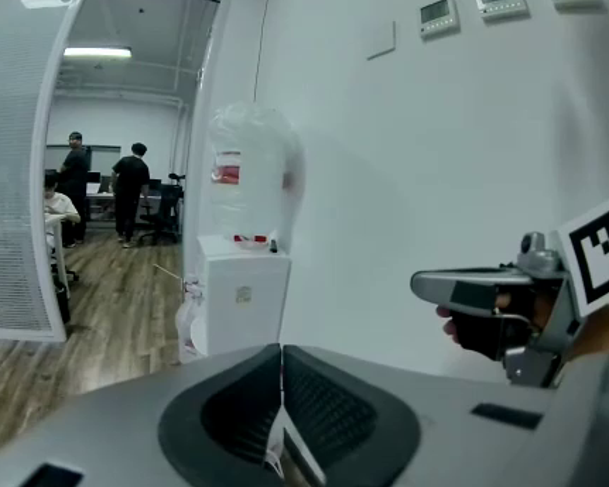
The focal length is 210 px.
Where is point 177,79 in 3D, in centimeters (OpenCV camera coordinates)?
(-217.6, -294.7, 282.0)

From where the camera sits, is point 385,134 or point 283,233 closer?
point 385,134

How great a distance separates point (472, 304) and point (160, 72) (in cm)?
461.9

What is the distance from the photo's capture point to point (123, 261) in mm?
2193

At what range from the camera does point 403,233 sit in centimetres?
41.1

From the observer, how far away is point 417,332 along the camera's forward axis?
14.91 inches

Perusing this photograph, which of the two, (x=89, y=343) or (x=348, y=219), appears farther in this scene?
(x=89, y=343)

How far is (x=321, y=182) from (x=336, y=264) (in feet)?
0.786

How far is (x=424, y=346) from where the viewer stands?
1.194ft

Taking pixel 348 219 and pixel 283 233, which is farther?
pixel 283 233

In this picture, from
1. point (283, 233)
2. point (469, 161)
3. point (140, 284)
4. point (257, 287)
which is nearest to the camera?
point (469, 161)

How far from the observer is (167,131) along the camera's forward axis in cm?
360.5

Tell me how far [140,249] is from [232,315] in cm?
311.2

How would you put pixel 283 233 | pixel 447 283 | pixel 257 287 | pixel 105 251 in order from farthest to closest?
pixel 105 251 → pixel 283 233 → pixel 257 287 → pixel 447 283

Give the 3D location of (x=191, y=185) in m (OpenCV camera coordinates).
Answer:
(-0.659, -0.345, 1.124)

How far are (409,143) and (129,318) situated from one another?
197.0cm

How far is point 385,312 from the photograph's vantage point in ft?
1.452

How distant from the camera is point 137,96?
113.74 inches

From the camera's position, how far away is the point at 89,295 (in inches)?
53.71

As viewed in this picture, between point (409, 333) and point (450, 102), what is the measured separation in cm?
44.0

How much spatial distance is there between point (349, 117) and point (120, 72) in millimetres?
4393

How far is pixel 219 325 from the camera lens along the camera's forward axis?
2.117ft

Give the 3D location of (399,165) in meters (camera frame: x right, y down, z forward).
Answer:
(0.195, -0.157, 0.410)
